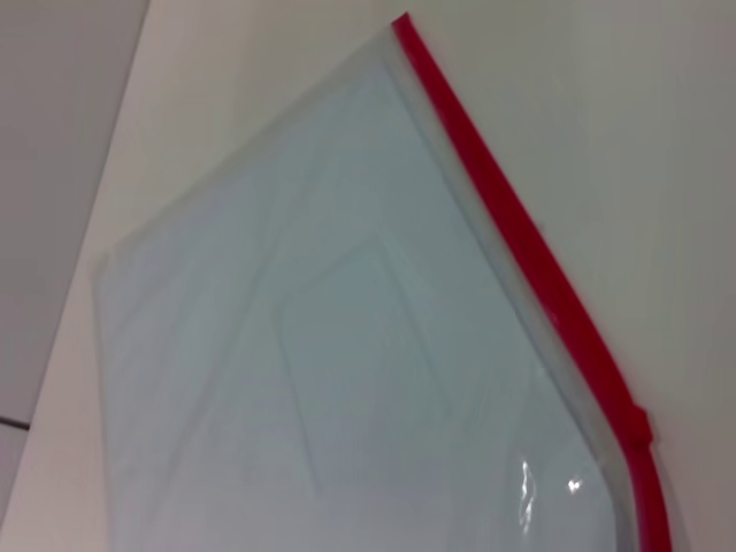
- lens-to-zipper located at (516, 231) distance: 285 mm
- lens-to-point at (370, 424) distance: 300 mm
- lens-to-point at (259, 183) distance: 402 mm
- lens-to-point at (235, 359) distance: 368 mm
- lens-to-point at (278, 443) distance: 330 mm
- lens-to-point at (242, 260) distance: 390 mm
